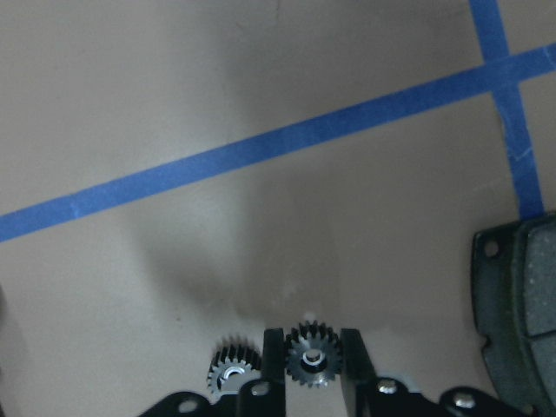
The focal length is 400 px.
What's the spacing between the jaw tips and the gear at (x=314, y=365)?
10 mm
